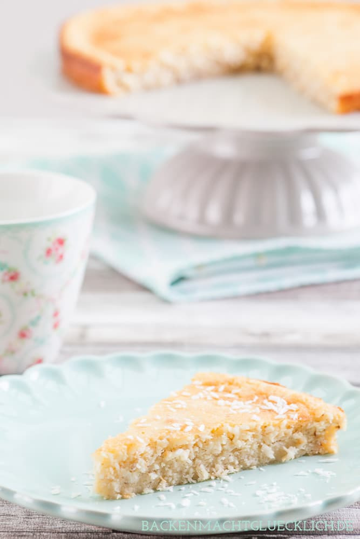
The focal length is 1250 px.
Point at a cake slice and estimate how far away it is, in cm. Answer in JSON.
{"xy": [214, 435], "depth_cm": 57.7}
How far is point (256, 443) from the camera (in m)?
0.581
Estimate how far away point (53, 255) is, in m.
0.701
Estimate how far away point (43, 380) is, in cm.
64.7
